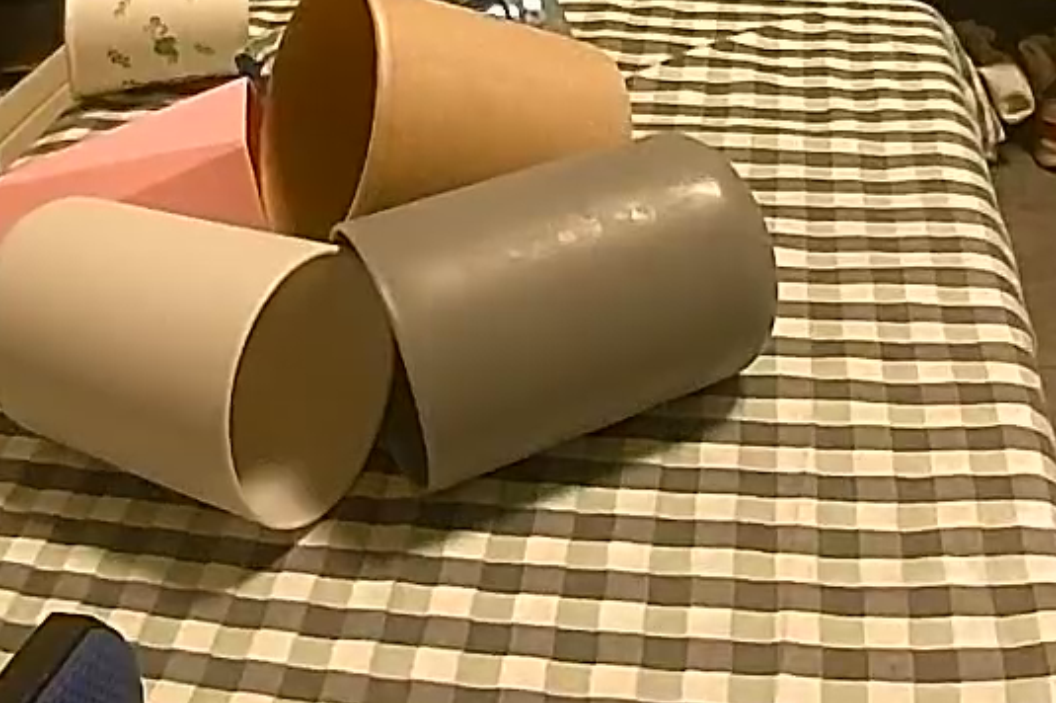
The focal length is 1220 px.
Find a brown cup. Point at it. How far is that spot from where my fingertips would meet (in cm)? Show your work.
Where the fingertips would meet: at (662, 613), depth ≈ 12.9 cm
Brown cup: at (395, 97), depth ≈ 31.7 cm
Ahead = object depth - fingertip depth = 31.7 - 12.9 = 18.8 cm
Right of the fingertips ≈ -6.9 cm
Down from the fingertips ≈ -8.4 cm
Total distance = √(ahead² + right² + down²) = √(18.8² + (-6.9)² + (-8.4)²) = 21.7 cm
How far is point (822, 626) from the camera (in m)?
0.268
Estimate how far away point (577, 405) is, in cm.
29.1
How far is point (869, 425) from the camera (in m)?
0.324
